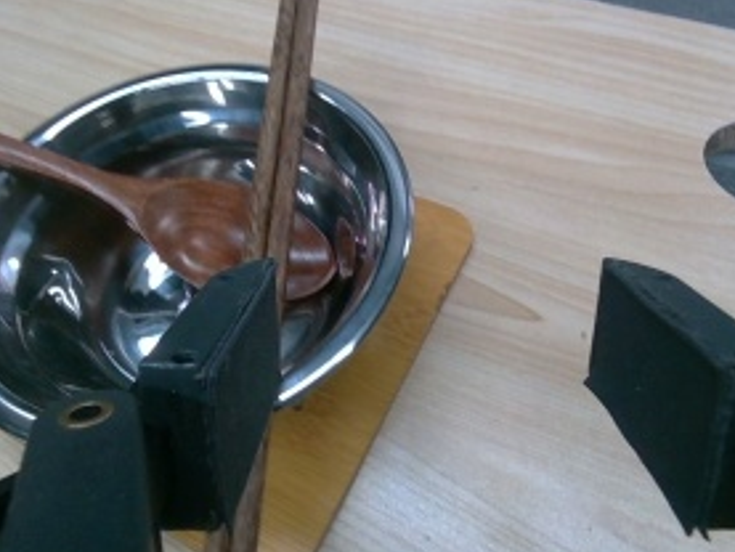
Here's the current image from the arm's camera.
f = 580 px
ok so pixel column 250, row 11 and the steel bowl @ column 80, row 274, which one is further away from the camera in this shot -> pixel column 250, row 11
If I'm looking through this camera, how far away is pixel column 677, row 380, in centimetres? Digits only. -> 7.6
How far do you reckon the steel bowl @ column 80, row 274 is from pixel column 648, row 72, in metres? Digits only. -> 0.250
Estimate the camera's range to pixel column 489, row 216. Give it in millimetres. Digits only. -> 220
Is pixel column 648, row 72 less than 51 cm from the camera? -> Yep
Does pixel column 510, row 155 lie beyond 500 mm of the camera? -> Nope
